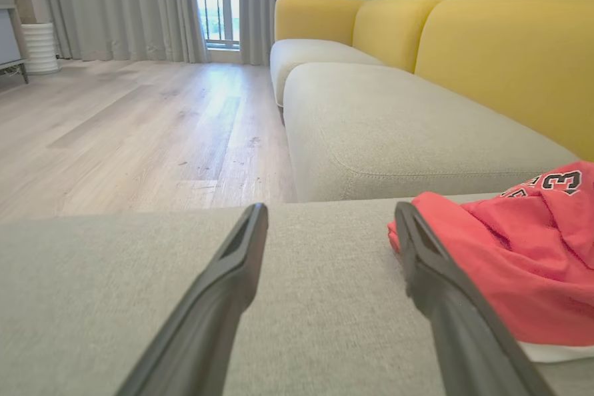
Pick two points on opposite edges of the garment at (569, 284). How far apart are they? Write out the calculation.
Physical span ≈ 13.0 cm
Opposite edges: (547, 172), (582, 347)
Span in the image = √((582 − 547)² + (347 − 172)²) = 178 px
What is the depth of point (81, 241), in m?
0.29
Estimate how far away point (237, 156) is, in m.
1.36
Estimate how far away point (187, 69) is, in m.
2.94
